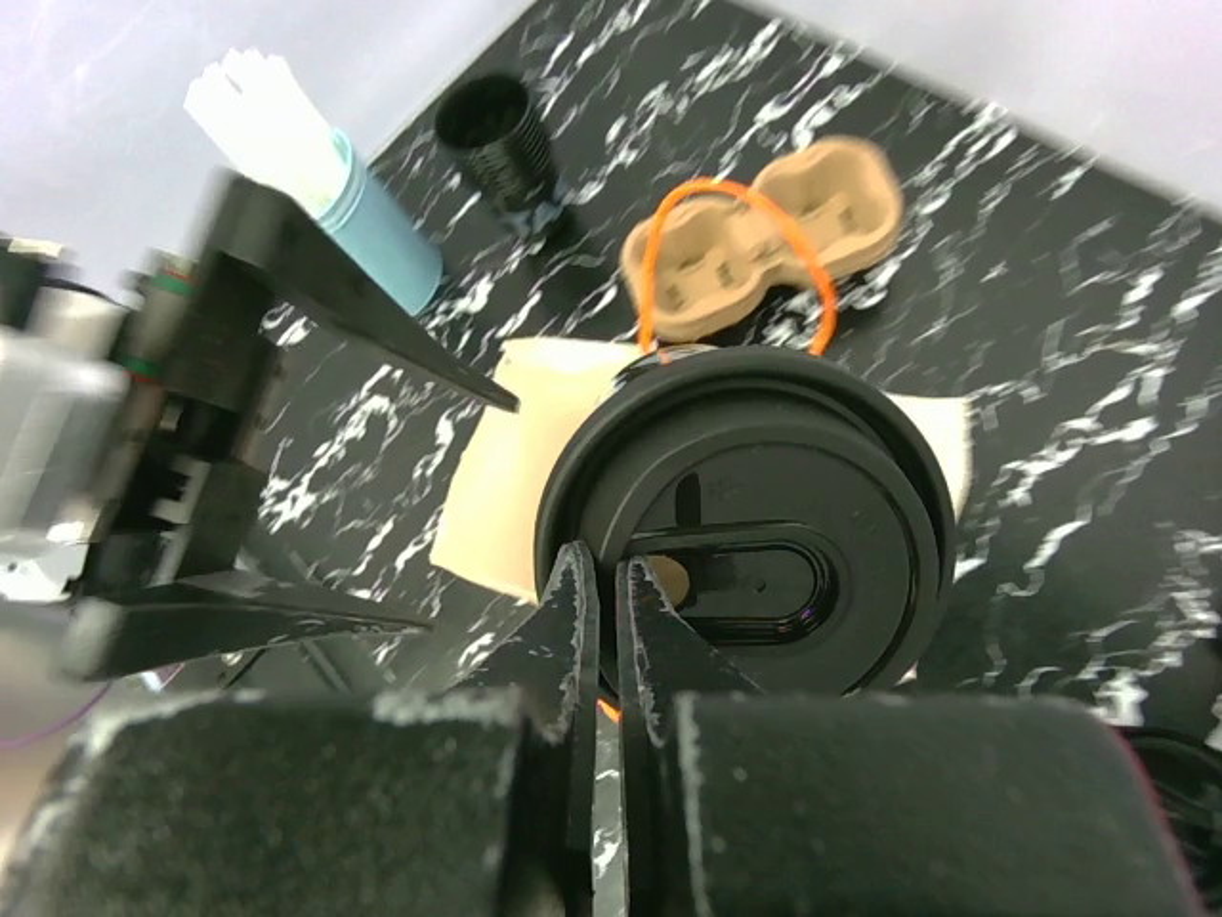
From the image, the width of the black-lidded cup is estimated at 3.0 inches.
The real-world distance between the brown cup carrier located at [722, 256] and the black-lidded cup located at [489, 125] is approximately 9.1 inches.
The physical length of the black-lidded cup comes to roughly 5.6 inches.
